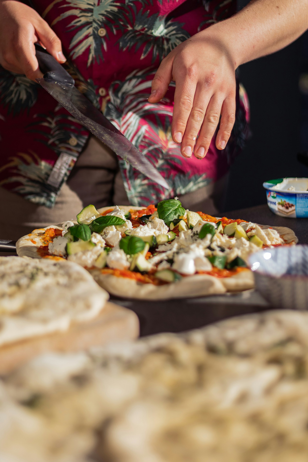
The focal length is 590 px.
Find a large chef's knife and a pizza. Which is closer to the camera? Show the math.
Large chef's knife: at (90, 114), depth ≈ 82.8 cm
Pizza: at (157, 249), depth ≈ 75.1 cm
Comparison: 75.1 < 82.8
Closer to the camera: pizza
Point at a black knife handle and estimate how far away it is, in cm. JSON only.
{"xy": [52, 67], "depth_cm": 83.2}
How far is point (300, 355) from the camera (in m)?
0.526
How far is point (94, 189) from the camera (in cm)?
101.5
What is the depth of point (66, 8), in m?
0.893
